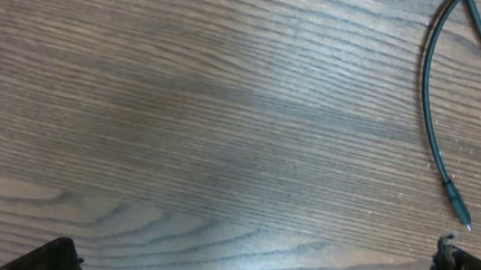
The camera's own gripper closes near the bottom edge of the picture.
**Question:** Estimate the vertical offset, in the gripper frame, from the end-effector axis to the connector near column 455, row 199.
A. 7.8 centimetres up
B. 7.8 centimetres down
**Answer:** B.

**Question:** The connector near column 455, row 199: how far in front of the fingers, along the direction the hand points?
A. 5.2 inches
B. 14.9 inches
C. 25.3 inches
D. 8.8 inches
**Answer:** A.

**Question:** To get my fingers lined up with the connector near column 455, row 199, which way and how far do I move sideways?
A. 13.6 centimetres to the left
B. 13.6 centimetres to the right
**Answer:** B.

